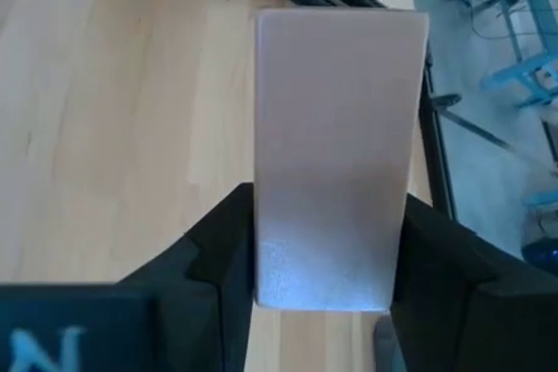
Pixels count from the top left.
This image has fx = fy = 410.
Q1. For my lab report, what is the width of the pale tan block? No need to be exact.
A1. 3 cm

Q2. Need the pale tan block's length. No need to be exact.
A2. 6 cm

